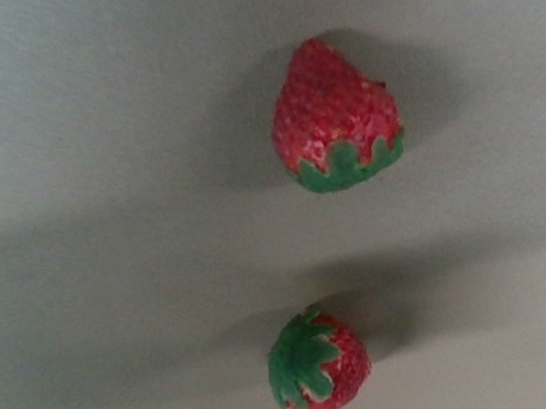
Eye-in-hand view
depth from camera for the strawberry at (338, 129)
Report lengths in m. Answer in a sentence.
From the viewpoint of this photo, the strawberry at (338, 129) is 0.133 m away.
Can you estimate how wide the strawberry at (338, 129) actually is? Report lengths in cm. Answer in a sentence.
The physical width of the strawberry at (338, 129) comes out to 3.2 cm.
